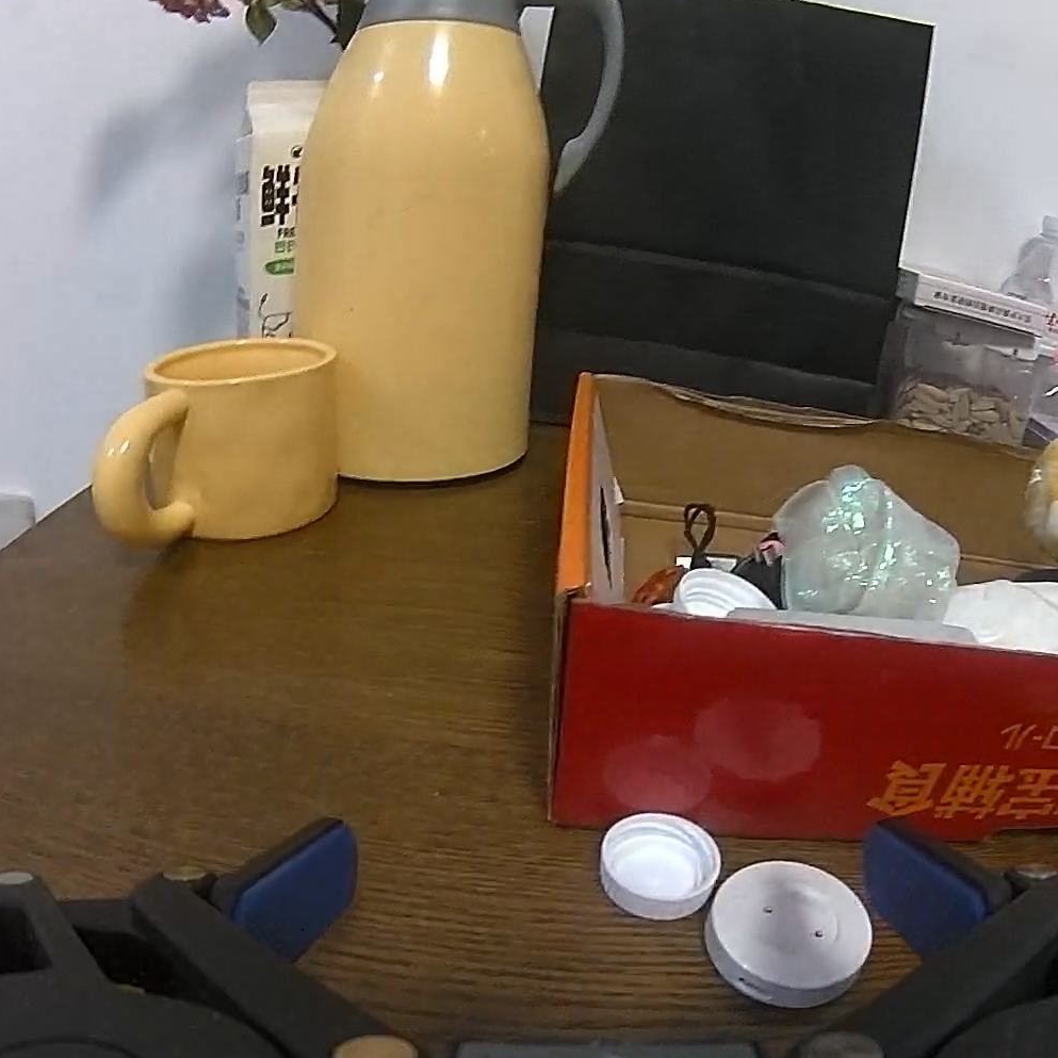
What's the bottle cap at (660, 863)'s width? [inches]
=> approximately 1.2 in
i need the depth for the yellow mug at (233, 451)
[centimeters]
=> approximately 31.3 cm
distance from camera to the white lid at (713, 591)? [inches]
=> approximately 10.6 in
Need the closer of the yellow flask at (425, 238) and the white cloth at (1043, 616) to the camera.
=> the white cloth
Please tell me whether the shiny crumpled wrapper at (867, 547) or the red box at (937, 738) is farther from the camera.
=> the shiny crumpled wrapper
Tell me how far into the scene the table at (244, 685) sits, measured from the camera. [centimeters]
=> approximately 24.7 cm
